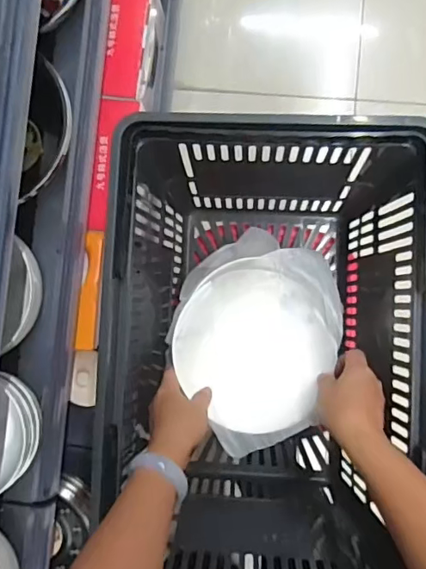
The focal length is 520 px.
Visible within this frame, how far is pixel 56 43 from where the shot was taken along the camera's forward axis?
30.07 inches

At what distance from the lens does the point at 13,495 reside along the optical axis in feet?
2.34

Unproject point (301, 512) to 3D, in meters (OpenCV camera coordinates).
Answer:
(0.106, 0.271, 0.624)

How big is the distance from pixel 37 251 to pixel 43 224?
40mm

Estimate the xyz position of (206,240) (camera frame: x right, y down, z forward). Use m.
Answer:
(-0.010, -0.063, 0.752)

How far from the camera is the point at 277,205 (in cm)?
70.0

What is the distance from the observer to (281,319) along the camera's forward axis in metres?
0.61

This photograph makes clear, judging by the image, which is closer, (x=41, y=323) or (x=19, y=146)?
(x=19, y=146)

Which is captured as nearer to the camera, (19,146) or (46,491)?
(19,146)

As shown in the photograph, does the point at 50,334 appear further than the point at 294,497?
Yes

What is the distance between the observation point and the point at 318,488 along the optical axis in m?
0.67

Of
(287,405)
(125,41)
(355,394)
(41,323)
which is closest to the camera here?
(355,394)

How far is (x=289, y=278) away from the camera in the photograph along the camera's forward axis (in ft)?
1.97

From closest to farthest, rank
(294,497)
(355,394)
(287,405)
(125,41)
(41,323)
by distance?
(355,394) → (287,405) → (294,497) → (41,323) → (125,41)

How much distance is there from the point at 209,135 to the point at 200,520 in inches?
16.99

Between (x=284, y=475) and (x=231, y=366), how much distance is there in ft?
0.67

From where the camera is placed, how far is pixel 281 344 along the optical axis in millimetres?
601

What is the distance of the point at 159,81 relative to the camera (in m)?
1.05

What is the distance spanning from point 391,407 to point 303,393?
0.309ft

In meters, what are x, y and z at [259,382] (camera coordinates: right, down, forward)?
(0.053, 0.112, 0.596)

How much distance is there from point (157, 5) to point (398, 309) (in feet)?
2.50

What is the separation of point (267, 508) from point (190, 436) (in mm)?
199

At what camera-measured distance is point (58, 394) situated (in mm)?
771
